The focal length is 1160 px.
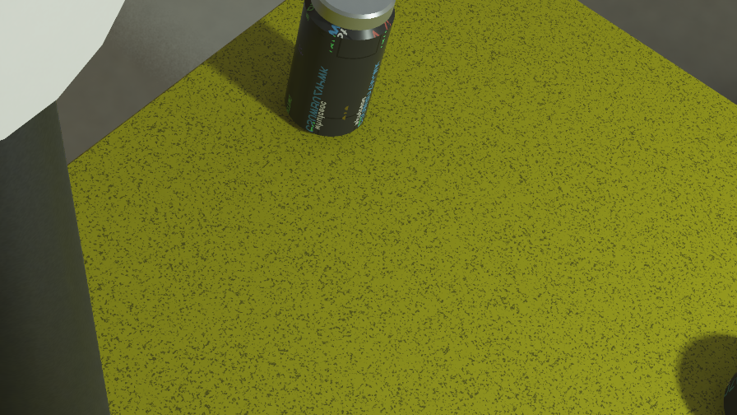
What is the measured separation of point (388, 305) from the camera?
0.805m

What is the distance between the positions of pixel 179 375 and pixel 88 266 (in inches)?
3.99

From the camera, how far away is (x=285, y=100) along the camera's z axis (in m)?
0.884

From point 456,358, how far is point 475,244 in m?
0.097

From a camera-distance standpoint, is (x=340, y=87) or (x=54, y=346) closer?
(x=54, y=346)

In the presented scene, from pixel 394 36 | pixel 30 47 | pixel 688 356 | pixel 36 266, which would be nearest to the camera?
pixel 30 47

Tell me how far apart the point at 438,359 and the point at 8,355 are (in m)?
0.485

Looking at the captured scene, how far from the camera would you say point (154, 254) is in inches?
31.19

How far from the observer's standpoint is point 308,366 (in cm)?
76.6

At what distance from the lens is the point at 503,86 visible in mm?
947

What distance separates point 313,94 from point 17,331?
1.754 ft

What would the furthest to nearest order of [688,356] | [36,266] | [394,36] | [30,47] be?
1. [394,36]
2. [688,356]
3. [36,266]
4. [30,47]

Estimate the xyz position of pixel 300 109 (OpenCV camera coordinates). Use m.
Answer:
(-0.050, -0.072, 0.861)

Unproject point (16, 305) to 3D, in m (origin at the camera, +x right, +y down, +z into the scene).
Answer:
(-0.094, 0.026, 0.309)

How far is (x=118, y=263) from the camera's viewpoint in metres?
0.783

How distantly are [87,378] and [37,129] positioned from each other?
14.5 centimetres

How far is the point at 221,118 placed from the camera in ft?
2.862

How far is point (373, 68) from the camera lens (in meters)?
0.829

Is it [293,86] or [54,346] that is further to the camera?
[293,86]

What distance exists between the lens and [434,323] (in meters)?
0.804

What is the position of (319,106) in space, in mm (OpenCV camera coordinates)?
(-36, -74, 848)

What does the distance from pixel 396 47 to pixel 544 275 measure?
0.234 metres

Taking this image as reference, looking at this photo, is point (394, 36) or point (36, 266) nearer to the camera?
point (36, 266)
